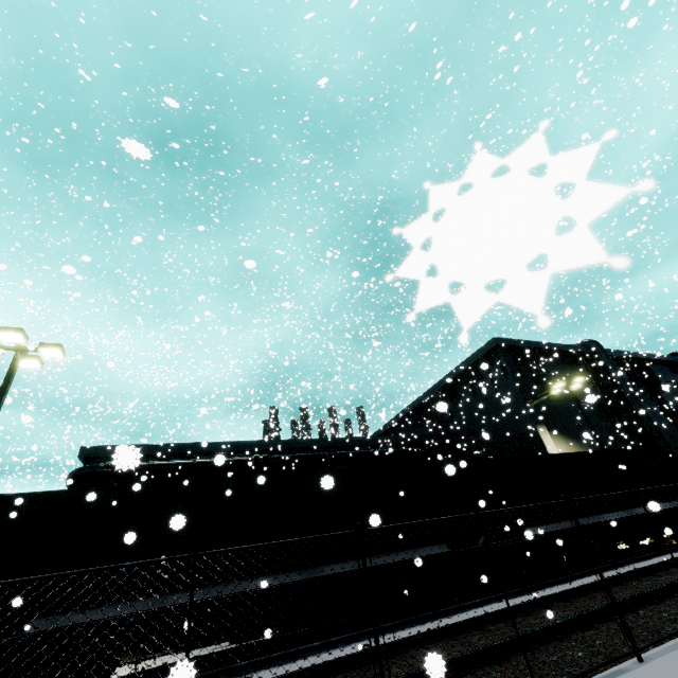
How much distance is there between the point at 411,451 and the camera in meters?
30.7

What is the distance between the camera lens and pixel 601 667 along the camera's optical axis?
469cm

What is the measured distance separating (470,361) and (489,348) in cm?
251

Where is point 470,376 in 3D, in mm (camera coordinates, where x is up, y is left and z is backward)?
(-3609, -12657, -32531)

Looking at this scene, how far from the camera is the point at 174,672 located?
2025 mm

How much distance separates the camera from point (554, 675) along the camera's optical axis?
4.81 metres

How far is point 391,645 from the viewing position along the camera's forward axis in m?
6.77

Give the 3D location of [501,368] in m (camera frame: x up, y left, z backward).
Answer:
(-2.47, -13.80, -28.77)

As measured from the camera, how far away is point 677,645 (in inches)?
208

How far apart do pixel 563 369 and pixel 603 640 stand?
31.0m

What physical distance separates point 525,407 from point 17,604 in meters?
29.1

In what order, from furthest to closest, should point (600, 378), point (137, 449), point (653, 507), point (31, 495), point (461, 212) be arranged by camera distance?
point (600, 378) > point (31, 495) > point (653, 507) > point (137, 449) > point (461, 212)

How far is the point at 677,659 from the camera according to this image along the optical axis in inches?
190

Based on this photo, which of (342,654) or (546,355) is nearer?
(342,654)

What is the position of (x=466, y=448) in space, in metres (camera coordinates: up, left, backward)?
(-10.49, -12.21, -32.44)

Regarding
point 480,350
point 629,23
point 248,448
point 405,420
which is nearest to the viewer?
point 629,23

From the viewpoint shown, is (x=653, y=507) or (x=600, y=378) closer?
(x=653, y=507)

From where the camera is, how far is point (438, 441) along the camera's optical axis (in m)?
33.2

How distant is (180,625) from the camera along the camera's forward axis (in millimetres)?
7340

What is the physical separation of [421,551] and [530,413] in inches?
799

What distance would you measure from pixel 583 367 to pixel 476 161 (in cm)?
3970

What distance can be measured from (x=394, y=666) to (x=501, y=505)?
7.37 metres

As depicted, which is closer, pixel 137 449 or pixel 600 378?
pixel 137 449
